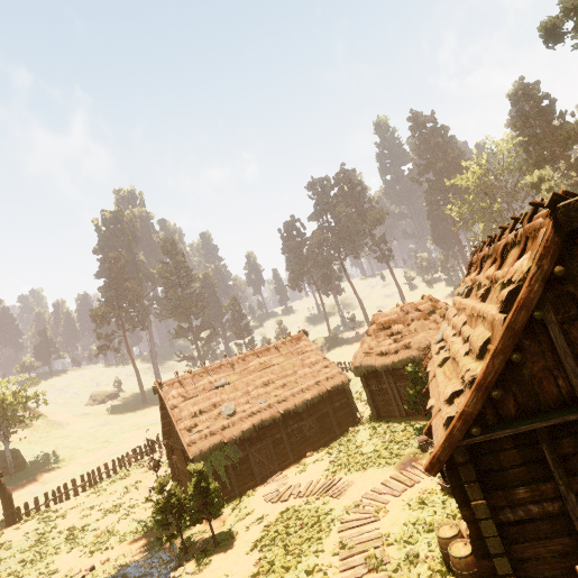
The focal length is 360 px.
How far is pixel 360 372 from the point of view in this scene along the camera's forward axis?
23.8m

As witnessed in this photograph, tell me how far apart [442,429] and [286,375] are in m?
19.4

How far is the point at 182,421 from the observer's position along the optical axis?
2372 centimetres

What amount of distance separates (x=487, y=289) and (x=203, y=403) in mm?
19623

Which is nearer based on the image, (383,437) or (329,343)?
(383,437)

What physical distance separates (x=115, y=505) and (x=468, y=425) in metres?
28.6

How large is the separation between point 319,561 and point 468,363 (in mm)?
8456

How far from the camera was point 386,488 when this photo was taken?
14.8 metres

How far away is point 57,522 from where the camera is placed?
1052 inches

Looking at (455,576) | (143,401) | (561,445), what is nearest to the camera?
(561,445)

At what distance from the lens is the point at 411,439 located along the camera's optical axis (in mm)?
18667

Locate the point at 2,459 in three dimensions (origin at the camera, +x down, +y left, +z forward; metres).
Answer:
(18.11, 30.46, 41.81)

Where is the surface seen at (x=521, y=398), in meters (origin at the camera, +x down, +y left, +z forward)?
(2.45, -5.22, 7.88)

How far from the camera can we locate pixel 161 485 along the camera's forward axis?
17.9 metres

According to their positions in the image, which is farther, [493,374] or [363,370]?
[363,370]

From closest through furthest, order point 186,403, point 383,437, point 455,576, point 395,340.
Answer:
point 455,576 < point 383,437 < point 395,340 < point 186,403

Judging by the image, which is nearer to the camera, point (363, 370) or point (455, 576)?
point (455, 576)

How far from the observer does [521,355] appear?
7.43 metres

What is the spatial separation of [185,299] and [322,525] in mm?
67072

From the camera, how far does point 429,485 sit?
13.9m

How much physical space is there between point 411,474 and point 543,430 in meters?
9.27

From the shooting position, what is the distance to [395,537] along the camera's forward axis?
11647 millimetres

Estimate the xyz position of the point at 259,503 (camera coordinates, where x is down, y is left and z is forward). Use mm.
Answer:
(11269, 1447, 19885)
